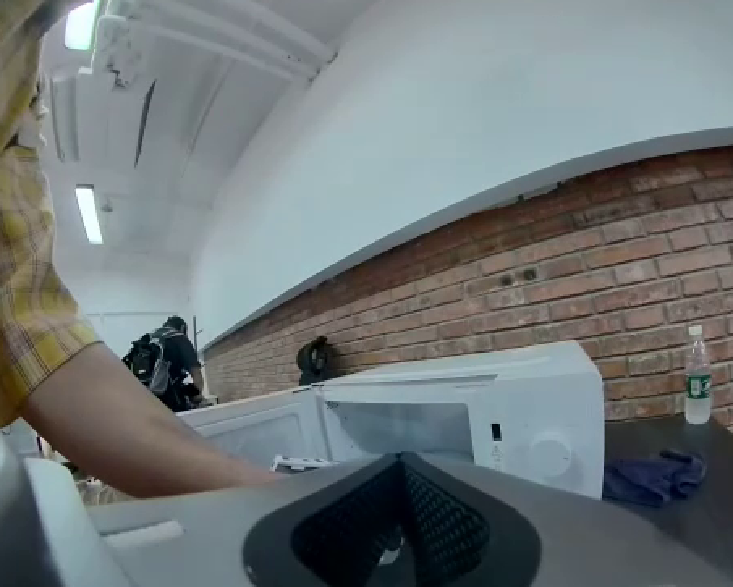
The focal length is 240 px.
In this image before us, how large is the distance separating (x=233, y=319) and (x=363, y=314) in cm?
144.4

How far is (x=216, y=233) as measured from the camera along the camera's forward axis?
8.548ft

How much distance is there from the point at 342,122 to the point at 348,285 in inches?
30.77

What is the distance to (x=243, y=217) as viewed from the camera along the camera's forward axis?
1.910 meters

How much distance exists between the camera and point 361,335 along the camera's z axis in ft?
3.518

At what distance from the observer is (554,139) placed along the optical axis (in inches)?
18.56

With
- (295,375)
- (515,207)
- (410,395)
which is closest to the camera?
(410,395)

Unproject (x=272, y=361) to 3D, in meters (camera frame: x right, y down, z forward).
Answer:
(-0.696, 0.477, 1.716)

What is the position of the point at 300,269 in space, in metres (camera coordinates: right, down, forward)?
(-0.325, -0.122, 1.212)

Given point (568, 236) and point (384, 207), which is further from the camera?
point (384, 207)

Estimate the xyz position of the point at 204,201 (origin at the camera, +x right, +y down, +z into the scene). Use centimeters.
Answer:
(-205.4, -120.7, 287.6)

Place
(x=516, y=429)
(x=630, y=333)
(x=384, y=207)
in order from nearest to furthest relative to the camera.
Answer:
(x=516, y=429)
(x=630, y=333)
(x=384, y=207)

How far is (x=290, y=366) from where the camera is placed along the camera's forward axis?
1527 millimetres

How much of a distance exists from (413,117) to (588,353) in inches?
37.14

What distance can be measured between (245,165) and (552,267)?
2.442 m

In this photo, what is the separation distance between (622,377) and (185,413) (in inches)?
36.32

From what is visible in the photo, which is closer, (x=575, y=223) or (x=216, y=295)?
(x=575, y=223)

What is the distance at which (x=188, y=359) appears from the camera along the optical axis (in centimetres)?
143.9

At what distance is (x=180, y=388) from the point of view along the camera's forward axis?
1327 millimetres

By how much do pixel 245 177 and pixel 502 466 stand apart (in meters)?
2.489

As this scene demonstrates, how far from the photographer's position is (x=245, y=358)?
2.165 m

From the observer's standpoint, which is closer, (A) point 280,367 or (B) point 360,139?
(B) point 360,139

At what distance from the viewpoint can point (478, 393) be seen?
0.232 m
